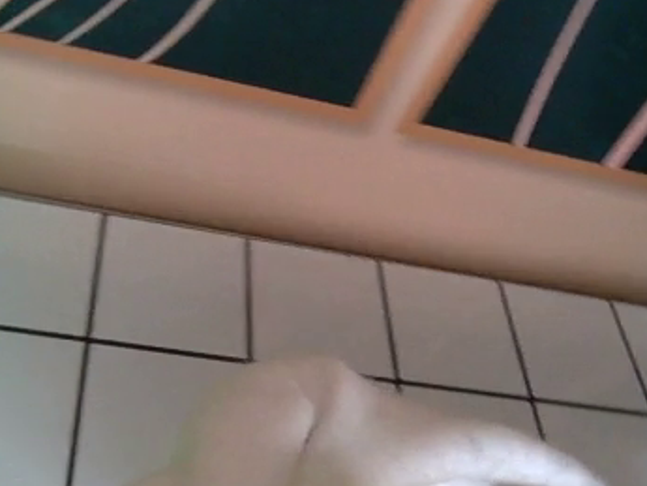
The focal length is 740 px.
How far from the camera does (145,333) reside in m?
0.44

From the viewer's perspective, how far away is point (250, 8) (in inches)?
15.75

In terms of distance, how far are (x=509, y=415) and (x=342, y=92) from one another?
23.8 centimetres

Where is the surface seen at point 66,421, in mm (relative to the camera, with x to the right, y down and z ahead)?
(-139, 97, 389)

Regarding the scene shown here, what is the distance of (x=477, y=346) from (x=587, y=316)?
0.372ft

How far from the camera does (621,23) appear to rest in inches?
17.07

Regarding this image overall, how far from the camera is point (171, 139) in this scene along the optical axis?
0.46 meters

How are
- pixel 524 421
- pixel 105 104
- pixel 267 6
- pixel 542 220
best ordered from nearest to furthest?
pixel 267 6
pixel 105 104
pixel 524 421
pixel 542 220

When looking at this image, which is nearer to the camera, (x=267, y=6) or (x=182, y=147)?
(x=267, y=6)

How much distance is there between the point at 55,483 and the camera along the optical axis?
1.203 ft

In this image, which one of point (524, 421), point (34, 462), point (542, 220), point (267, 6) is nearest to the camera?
point (34, 462)

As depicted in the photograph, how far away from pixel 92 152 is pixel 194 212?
8.3cm

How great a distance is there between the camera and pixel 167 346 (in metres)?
0.44

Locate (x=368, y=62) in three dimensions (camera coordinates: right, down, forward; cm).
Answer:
(2.5, -10.4, 43.6)

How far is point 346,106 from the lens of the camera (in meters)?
0.46

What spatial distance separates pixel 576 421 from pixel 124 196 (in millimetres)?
342

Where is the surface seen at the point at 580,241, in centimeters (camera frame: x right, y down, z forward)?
(18.8, -0.1, 57.2)

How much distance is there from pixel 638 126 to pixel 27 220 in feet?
1.30

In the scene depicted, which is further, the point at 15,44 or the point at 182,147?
the point at 182,147

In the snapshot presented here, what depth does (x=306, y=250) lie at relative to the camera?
531 millimetres

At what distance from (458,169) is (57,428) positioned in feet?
0.98

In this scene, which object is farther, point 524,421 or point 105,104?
point 524,421

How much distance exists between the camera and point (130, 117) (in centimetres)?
44.3
